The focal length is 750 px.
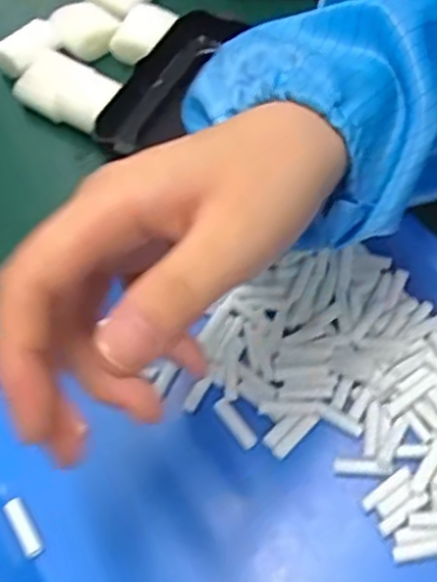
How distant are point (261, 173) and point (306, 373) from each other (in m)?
0.12

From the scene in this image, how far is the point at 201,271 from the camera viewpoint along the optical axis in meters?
0.20

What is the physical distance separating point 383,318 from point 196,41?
21.0 centimetres

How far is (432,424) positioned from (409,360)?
0.03 meters

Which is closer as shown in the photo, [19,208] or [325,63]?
[325,63]

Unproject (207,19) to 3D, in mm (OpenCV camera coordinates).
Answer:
(-7, -161, 429)

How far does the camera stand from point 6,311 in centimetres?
20.5

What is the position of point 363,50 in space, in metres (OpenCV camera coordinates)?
(0.056, -0.092, 0.277)

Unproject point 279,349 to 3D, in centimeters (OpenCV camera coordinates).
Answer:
(2.6, 2.4, 32.8)

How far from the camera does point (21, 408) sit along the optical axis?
20.7 centimetres

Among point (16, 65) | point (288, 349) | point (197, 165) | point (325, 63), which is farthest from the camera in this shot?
point (16, 65)

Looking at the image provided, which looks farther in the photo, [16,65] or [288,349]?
[16,65]

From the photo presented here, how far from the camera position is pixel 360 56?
0.912 ft

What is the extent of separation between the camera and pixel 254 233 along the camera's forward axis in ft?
0.70

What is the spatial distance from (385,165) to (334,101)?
1.51 inches

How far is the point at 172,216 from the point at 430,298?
155mm

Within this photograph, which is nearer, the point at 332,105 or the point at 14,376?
the point at 14,376

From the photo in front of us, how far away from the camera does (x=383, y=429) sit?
305 millimetres

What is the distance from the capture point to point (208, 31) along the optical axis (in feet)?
1.42

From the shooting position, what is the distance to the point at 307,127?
0.24 metres

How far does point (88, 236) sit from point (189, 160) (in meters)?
0.04

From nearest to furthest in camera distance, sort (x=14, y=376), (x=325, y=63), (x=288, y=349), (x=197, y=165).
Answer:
(x=14, y=376) → (x=197, y=165) → (x=325, y=63) → (x=288, y=349)

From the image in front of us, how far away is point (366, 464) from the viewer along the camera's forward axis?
0.30 metres
